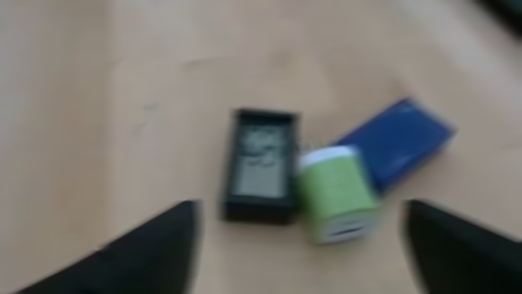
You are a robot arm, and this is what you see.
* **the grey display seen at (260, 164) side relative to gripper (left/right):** left
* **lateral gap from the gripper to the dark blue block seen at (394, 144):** right 0.057m
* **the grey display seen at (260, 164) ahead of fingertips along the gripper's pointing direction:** 0.082m
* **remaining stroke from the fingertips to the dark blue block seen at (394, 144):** 0.094m
